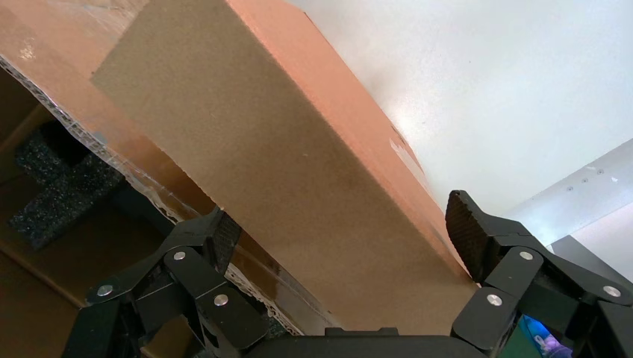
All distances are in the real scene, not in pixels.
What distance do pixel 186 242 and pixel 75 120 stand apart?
84 millimetres

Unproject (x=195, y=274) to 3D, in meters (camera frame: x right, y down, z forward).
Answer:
(-0.037, 0.028, 0.098)

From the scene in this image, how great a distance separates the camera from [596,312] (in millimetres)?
88

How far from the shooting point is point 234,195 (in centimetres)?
12.2

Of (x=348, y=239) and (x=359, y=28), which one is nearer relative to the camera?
(x=348, y=239)

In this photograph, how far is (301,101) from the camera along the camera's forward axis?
102 mm

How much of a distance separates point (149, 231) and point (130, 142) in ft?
1.028

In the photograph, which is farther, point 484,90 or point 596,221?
point 596,221

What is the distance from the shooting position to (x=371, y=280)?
0.131 meters

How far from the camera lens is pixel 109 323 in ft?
0.267

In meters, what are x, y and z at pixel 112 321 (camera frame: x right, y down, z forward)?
(-0.052, 0.035, 0.082)

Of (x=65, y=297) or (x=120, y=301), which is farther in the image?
(x=65, y=297)

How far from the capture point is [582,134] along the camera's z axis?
1.205 ft

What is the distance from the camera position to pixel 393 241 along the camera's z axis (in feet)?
0.399

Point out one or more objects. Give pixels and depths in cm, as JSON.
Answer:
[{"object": "large carton", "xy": [45, 52], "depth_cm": 15.5}]

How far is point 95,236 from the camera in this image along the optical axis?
0.392 m

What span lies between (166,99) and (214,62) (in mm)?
22

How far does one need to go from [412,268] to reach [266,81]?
3.44 inches
